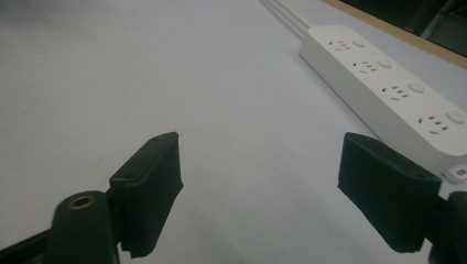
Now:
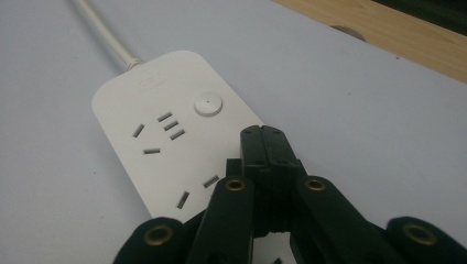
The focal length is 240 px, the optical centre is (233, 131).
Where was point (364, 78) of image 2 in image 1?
[426, 65]
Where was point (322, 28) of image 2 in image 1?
[401, 42]
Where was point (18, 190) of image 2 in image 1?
[259, 62]
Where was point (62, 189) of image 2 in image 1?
[279, 66]
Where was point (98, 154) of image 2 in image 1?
[293, 59]
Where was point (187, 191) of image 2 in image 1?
[356, 62]
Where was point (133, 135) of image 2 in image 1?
[329, 43]
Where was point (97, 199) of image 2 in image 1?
[296, 73]
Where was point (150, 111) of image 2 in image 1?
[333, 38]
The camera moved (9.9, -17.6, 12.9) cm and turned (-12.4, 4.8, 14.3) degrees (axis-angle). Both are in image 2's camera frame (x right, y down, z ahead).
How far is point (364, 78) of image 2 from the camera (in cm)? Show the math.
In image 1: (426, 65)
Lens distortion: small
Corrected for the turn = (426, 65) rotated by (12.4, -4.8, -14.3) degrees = (384, -36)
Disparity in y = -36 − 78 = -114 px
Pixels from centre = -36 − 131 = -167 px
Depth = (focal length × move down − pixels from centre × move ahead) ÷ disparity = (240 × (-17.6) − (-167) × 12.9) ÷ (-114) = (-4224 − (-2154.3)) ÷ (-114) = -2069.7 ÷ (-114) = 18.2 cm
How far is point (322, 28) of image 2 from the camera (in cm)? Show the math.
In image 1: (401, 42)
Lens distortion: small
Corrected for the turn = (401, 42) rotated by (12.4, -4.8, -14.3) degrees = (357, -58)
Disparity in y = -58 − 28 = -86 px
Pixels from centre = -58 − 131 = -189 px
Depth = (focal length × move down − pixels from centre × move ahead) ÷ disparity = (240 × (-17.6) − (-189) × 12.9) ÷ (-86) = (-4224 − (-2438.1)) ÷ (-86) = -1785.9 ÷ (-86) = 20.8 cm
